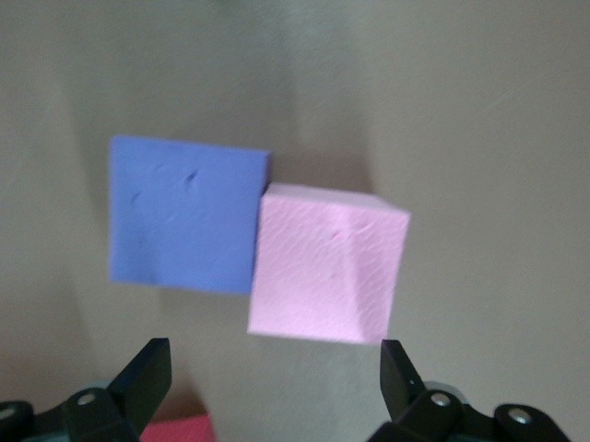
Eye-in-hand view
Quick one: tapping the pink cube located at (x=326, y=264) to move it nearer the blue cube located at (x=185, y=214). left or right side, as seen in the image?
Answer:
Right
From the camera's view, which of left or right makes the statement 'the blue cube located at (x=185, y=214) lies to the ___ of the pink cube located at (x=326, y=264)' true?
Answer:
Left
